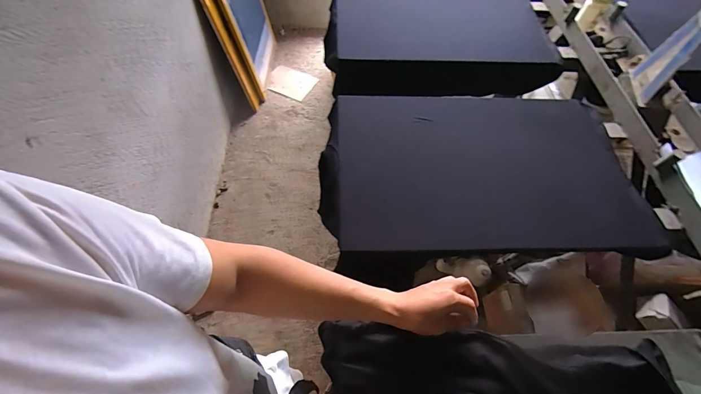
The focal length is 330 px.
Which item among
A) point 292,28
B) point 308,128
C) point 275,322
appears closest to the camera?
point 275,322

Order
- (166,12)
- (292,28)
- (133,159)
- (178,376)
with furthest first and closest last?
(292,28)
(166,12)
(133,159)
(178,376)

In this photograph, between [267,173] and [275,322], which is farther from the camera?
[267,173]

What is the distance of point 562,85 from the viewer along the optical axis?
176.8 cm

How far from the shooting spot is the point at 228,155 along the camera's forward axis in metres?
1.73

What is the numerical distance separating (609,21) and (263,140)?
1.56 meters

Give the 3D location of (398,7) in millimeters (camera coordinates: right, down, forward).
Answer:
(169, -673, 1162)

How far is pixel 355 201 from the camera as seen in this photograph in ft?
2.11

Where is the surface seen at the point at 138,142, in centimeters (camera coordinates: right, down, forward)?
(-63.1, -16.2, 97.4)

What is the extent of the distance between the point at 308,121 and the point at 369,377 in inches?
65.35

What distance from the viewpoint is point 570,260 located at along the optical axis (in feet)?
3.72

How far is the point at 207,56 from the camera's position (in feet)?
4.78

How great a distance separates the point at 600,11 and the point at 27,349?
145.1 centimetres

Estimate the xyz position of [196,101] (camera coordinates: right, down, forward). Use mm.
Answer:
(-639, -394, 1355)

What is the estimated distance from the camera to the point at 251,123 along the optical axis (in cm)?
187.5

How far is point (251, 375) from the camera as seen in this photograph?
429 millimetres

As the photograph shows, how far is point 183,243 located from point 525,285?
1.16 m

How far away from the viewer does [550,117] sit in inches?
31.74

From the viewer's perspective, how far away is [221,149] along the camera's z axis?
66.50 inches

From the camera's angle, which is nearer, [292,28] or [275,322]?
[275,322]

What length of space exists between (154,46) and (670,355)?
1.43 m

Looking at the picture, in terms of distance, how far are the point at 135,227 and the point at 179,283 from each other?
0.06 m
